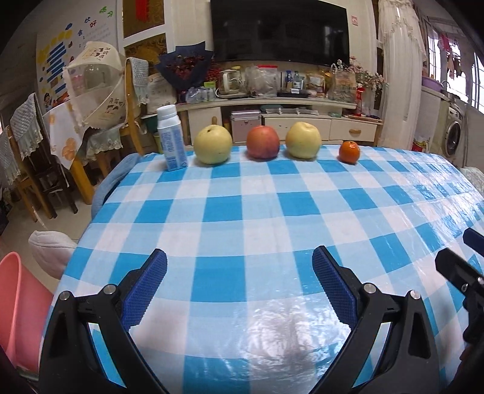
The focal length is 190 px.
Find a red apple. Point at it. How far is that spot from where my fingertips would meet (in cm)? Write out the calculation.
Where the fingertips would meet: pixel (238, 246), depth ≈ 13.1 cm
Red apple: pixel (263, 138), depth ≈ 35.6 cm
Ahead = object depth - fingertip depth = 35.6 - 13.1 = 22.5 cm
Right of the fingertips ≈ 4.8 cm
Down from the fingertips ≈ -15.2 cm
Total distance = sqrt(ahead^2 + right^2 + down^2) = sqrt(22.5^2 + 4.8^2 + (-15.2)^2) = 27.6 cm
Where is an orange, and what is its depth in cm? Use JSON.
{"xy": [348, 149], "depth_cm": 34.7}
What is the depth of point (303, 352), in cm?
11.1
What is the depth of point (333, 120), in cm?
126.1
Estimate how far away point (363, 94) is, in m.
1.202
